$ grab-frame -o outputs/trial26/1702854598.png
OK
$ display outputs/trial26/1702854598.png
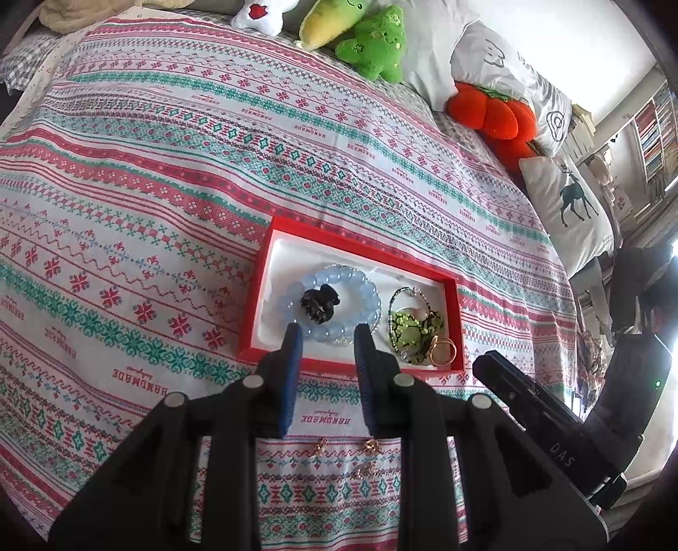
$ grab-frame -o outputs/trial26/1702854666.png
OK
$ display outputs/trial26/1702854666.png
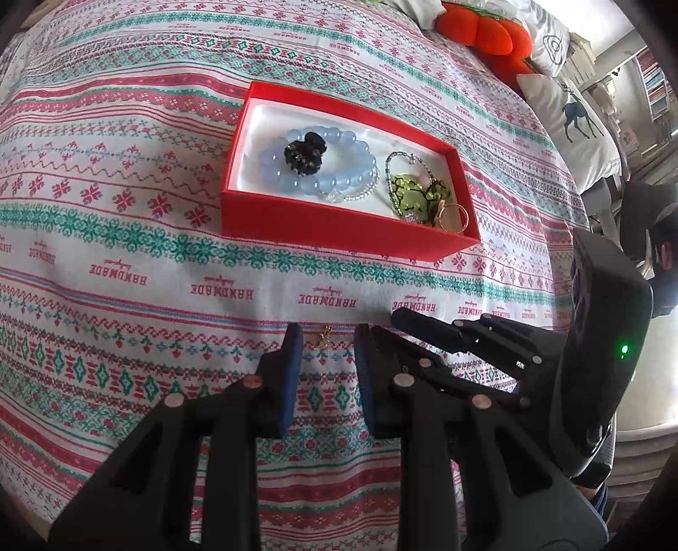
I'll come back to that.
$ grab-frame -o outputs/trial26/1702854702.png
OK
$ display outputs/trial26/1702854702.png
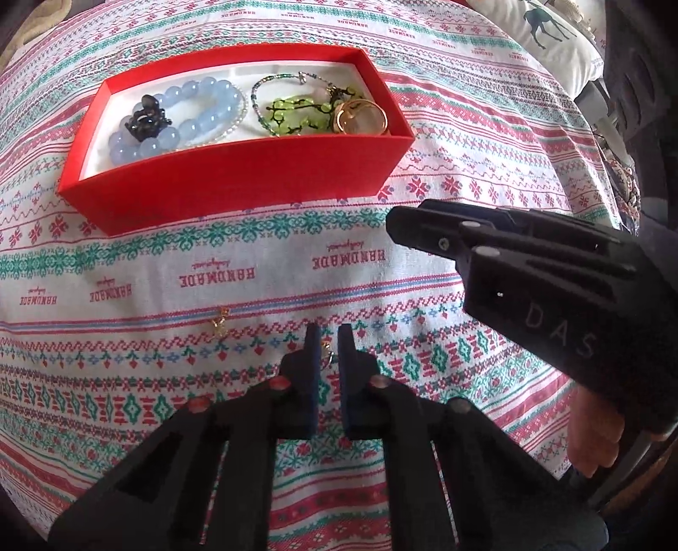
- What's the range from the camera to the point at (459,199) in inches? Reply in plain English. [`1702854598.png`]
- The camera is 14.9in from the point at (459,199).
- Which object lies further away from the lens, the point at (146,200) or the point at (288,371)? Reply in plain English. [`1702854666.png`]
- The point at (146,200) sits farther back.
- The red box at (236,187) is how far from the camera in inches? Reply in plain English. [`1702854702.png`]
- It's about 4.6in away.
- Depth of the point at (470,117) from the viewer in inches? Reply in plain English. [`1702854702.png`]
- Depth: 8.3in.
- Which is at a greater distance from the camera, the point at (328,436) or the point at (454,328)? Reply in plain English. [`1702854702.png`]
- The point at (454,328) is the more distant one.
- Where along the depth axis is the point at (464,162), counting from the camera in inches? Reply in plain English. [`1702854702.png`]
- Close to 7.4in.
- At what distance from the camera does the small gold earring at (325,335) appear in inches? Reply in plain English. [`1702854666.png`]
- The small gold earring at (325,335) sits about 6.6in away.
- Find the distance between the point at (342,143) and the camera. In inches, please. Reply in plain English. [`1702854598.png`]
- Maybe 11.8in.
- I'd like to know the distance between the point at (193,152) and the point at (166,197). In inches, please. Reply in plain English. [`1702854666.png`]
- Around 1.6in, point to point.
